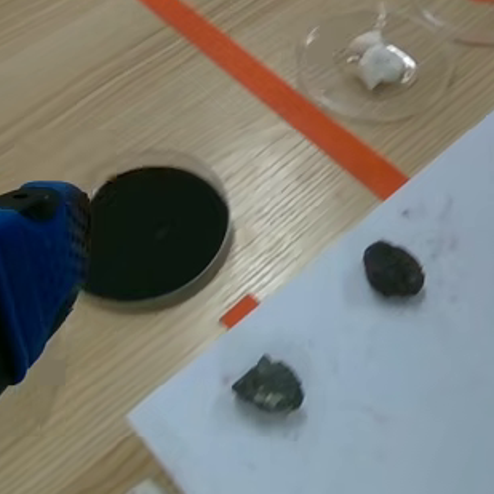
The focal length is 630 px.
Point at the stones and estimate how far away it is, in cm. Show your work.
Location: (394, 269)
Opposite edges: (363, 269), (422, 269)
Size in pixels = 422 - 363 = 59 px
Real size ≈ 2.6 cm
Depth = focal length · real size / size in pixels = 630 · 2.6 / 59 = 27.8 cm
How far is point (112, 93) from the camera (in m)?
0.37
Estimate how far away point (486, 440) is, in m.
0.25
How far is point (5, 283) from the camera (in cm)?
8.9
